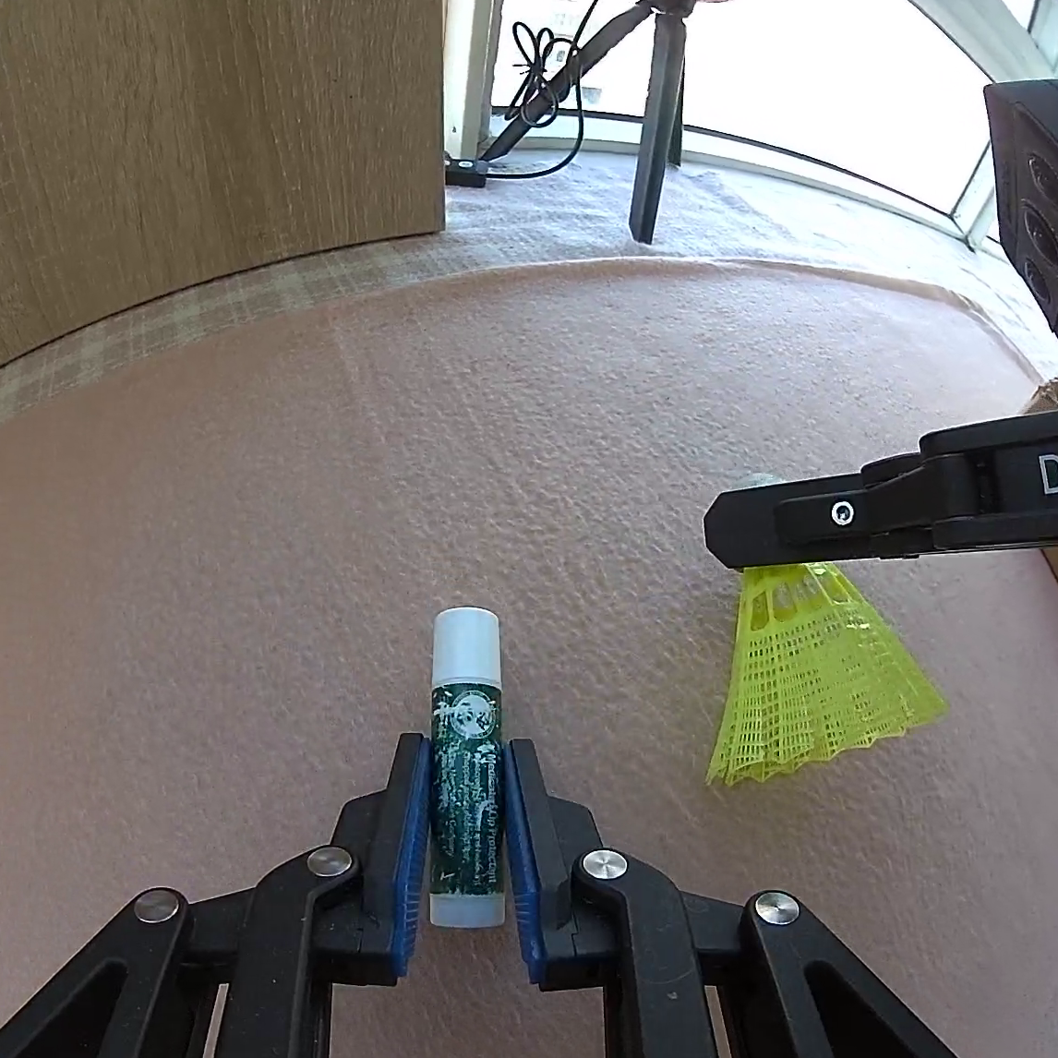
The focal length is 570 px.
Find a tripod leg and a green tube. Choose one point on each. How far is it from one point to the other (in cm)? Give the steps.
Tripod leg: pixel (649, 158), depth: about 23.2 cm
Green tube: pixel (464, 633), depth: about 12.7 cm
Gap in the image plane: about 27.4 cm
Depth gap = 23.2 - 12.7 = 10.5 cm
Straight-line distance = sqrt(gap in the image plane^2 + depth gap^2) = sqrt(27.4^2 + 10.5^2) = 29.3 cm
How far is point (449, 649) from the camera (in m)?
0.126
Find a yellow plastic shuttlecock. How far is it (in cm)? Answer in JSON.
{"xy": [823, 679], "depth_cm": 12.6}
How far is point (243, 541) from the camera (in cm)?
15.9
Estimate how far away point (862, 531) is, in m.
0.094
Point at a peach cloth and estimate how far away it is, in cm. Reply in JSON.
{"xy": [116, 650], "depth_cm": 14.1}
